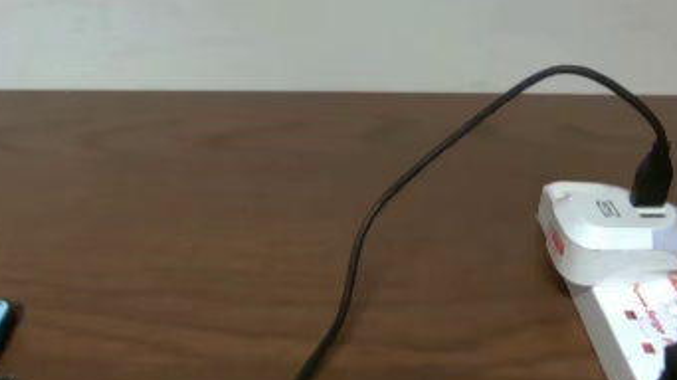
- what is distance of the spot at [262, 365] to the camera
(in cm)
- Depth: 32 centimetres.
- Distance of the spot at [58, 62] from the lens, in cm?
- Estimated at 61 centimetres.
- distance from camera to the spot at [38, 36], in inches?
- I'd say 23 inches.
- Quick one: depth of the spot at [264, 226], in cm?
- Around 43 centimetres.
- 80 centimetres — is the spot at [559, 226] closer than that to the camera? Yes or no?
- Yes.
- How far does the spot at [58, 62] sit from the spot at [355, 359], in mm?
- Just about 449 millimetres.
